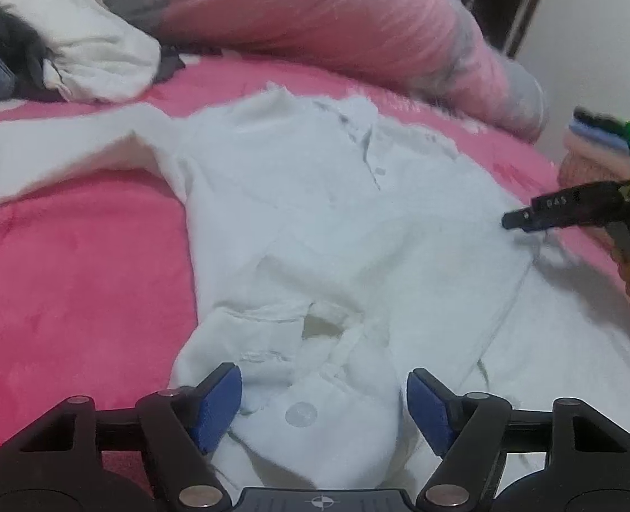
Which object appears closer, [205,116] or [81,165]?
[81,165]

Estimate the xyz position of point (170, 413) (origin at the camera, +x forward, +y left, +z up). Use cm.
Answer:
(8.6, 3.3, -3.5)

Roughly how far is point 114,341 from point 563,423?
0.155m

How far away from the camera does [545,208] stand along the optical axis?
13.02 inches

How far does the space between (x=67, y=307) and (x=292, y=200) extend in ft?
0.551

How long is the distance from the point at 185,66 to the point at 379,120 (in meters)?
0.295

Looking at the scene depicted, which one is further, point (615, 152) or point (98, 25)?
point (615, 152)

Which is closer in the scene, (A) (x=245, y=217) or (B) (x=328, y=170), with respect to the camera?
(A) (x=245, y=217)

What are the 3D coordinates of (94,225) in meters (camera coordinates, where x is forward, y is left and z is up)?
(0.203, 0.119, 0.017)

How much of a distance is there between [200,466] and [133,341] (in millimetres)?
101

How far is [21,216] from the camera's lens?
0.186 m

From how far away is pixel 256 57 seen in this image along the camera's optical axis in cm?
66.7

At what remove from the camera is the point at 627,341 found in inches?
11.09

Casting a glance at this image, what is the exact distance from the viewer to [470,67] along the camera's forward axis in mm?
867

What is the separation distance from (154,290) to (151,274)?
11 mm

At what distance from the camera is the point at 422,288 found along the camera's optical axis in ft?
0.768

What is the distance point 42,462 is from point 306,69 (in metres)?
0.717

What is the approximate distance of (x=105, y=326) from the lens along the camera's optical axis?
156 mm

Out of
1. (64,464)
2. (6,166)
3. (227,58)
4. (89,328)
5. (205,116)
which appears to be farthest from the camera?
(227,58)

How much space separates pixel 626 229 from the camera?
287 mm

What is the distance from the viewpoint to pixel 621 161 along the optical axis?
0.483 m

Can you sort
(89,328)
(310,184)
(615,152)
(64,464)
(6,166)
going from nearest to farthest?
(64,464) → (89,328) → (6,166) → (310,184) → (615,152)

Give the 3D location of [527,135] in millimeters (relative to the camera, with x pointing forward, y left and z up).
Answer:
(1034, -594, 345)
